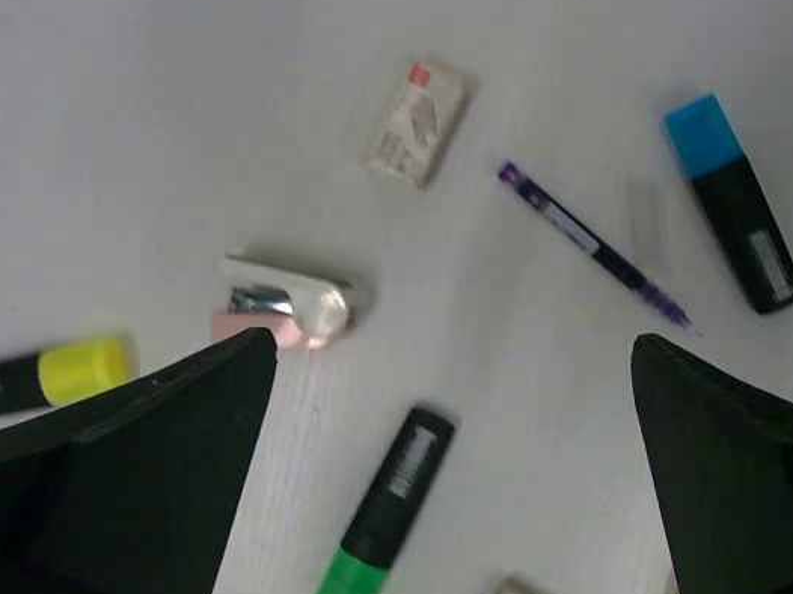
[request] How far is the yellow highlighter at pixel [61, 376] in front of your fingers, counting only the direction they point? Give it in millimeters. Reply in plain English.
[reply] Still 51 millimetres.
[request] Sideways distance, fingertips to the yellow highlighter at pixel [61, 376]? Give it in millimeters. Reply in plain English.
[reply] It comes to 182 millimetres to the left.
